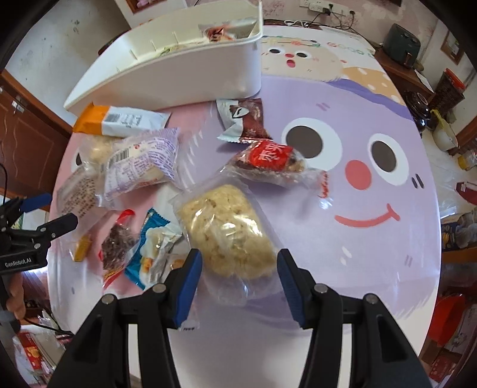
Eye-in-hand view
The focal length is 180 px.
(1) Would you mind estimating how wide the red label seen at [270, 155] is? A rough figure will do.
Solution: The breadth of the red label seen at [270, 155] is about 3 centimeters.
